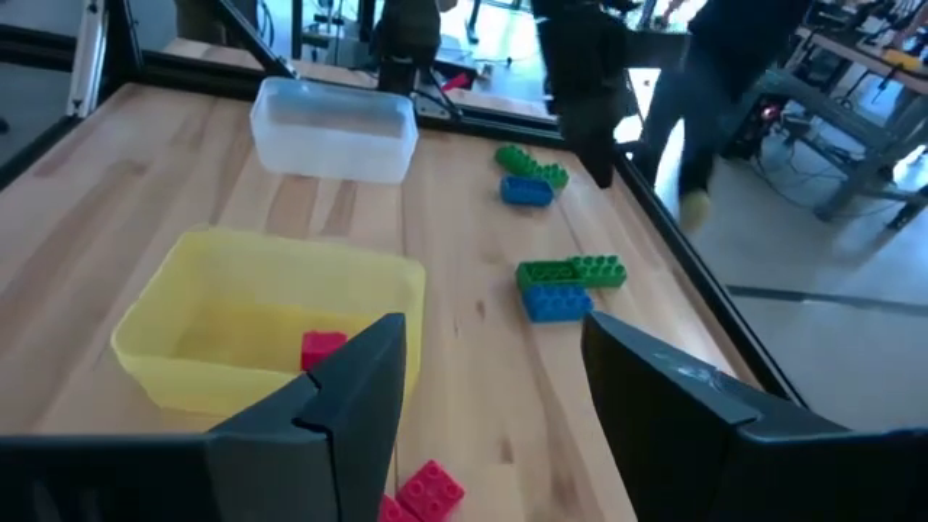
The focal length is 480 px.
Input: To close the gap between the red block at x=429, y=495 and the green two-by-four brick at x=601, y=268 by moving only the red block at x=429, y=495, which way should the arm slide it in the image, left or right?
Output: right
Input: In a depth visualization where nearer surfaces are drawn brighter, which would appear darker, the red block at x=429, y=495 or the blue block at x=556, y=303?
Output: the blue block
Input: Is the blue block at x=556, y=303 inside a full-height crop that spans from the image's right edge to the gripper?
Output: yes
